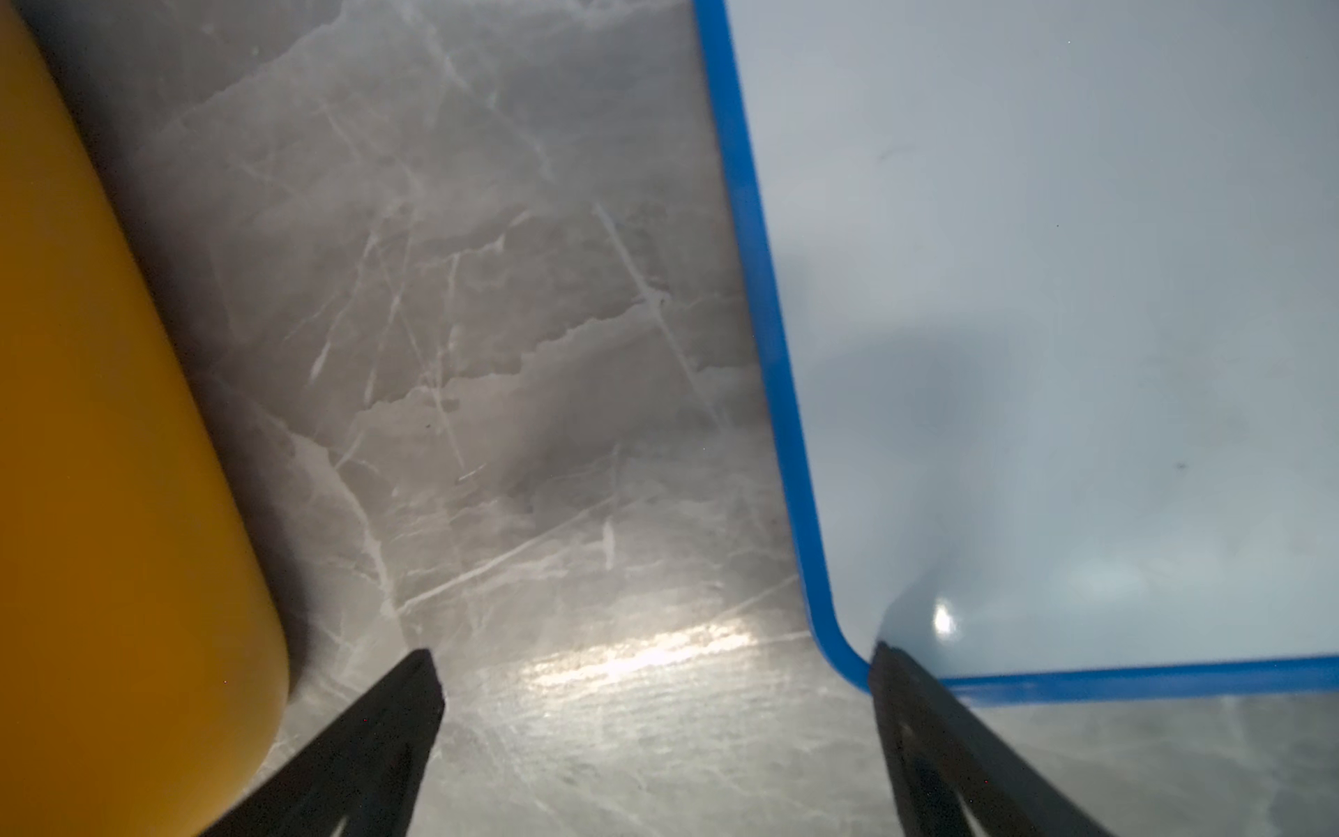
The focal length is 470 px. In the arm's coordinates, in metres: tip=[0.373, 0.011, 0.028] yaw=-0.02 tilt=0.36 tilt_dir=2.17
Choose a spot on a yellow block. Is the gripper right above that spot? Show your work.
Yellow block: at (146, 667)
Where the gripper would land: (677, 620)
Gap right in the image ≈ -0.104 m
Gap up in the image ≈ 0.000 m
Image right, in the arm's axes = (cos(yaw), sin(yaw)) = (cos(-0.02), sin(-0.02)) = (1.000, -0.020)
Image up, in the arm's axes = (-sin(yaw), cos(yaw)) = (0.020, 1.000)
Move = gap right × image right + gap up × image up = -0.104 × (1.000, -0.020) + 0.000 × (0.020, 1.000) = (-0.104, 0.002) m
Target = tip + move = (0.373, 0.011) + (-0.104, 0.002) = (0.269, 0.013) m
Length of the move = √((-0.104)² + 0.002²) = 0.104 m
Lined up (within 0.02 m)? 0.104 ≥ 0.02, so no
